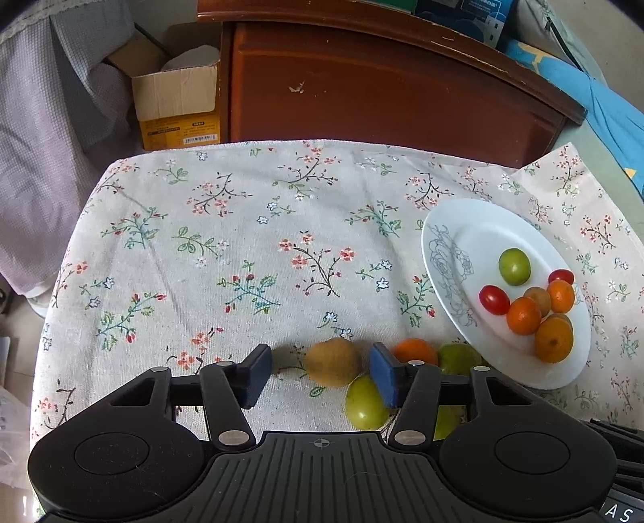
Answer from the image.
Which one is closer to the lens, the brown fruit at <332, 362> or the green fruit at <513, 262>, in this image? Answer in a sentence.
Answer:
In the depth comparison of the brown fruit at <332, 362> and the green fruit at <513, 262>, the closer one is the brown fruit.
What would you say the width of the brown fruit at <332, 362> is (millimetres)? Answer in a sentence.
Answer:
To grasp the brown fruit at <332, 362>, the gripper must open about 29 millimetres.
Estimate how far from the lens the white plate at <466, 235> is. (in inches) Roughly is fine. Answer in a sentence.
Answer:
Measured from the camera, the white plate at <466, 235> is 10 inches away.
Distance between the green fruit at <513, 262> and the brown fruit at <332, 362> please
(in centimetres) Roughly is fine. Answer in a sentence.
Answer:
Between the green fruit at <513, 262> and the brown fruit at <332, 362>, the distance is 18 centimetres.
